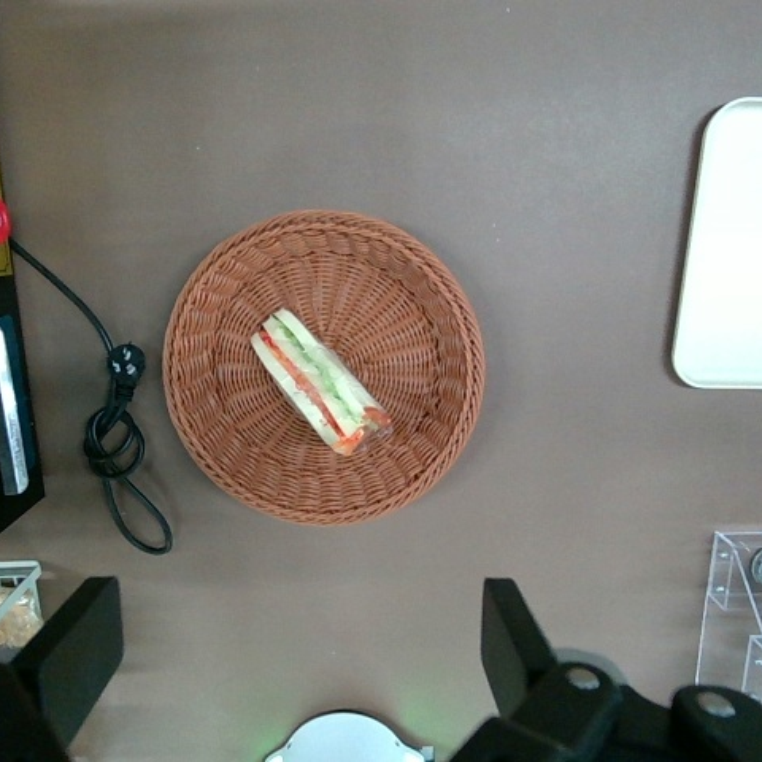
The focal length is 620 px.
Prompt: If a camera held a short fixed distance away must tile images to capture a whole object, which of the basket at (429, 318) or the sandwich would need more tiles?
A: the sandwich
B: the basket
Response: B

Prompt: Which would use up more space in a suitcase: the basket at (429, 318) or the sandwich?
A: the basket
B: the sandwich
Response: A

